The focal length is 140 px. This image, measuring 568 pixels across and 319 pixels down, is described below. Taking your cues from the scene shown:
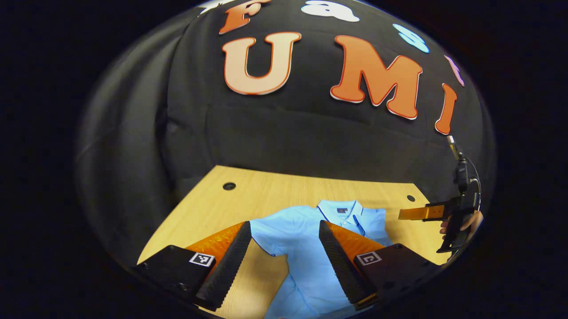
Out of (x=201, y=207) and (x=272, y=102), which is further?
(x=272, y=102)

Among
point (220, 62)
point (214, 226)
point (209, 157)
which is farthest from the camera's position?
point (209, 157)

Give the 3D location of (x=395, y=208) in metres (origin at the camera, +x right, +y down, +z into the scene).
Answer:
(0.452, 0.211, 0.415)

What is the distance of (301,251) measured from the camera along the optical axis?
11.33 inches

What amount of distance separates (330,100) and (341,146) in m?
0.21

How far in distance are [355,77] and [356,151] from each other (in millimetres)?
327

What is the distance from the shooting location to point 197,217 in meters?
0.35

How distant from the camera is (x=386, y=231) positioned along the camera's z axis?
1.064ft

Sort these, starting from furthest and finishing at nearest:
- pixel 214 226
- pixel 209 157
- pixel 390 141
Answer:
1. pixel 209 157
2. pixel 390 141
3. pixel 214 226

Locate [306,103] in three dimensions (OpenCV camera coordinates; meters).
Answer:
(0.078, -0.232, 0.443)

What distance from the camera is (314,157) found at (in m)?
0.57

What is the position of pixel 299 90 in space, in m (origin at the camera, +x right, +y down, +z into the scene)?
(0.054, -0.277, 0.416)

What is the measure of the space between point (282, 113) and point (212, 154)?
0.41 meters

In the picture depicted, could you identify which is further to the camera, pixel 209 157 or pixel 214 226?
pixel 209 157

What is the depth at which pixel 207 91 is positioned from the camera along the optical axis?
0.45 metres

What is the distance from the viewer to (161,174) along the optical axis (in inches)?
19.84

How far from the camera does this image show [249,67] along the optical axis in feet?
1.26

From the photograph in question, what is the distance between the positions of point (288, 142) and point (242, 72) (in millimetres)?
356

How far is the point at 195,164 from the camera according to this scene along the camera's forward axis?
0.62 metres

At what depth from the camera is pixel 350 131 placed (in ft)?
1.56

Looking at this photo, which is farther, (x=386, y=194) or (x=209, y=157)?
(x=209, y=157)

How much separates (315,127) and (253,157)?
1.006 feet

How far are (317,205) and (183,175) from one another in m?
0.67
